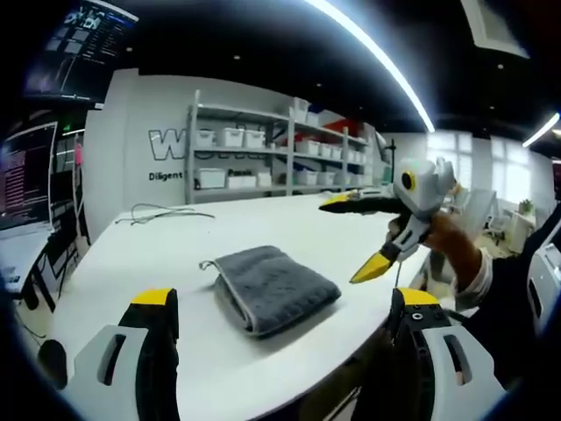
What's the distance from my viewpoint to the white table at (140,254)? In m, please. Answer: 0.41 m
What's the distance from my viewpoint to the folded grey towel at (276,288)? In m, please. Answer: 0.27 m
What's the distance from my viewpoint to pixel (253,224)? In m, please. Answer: 0.78 m
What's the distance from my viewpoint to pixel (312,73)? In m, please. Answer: 2.52 m
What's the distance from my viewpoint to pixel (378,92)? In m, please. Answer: 2.92 m
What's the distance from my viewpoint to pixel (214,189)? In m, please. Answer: 2.42 m
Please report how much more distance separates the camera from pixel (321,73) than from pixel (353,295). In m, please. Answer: 2.19 m
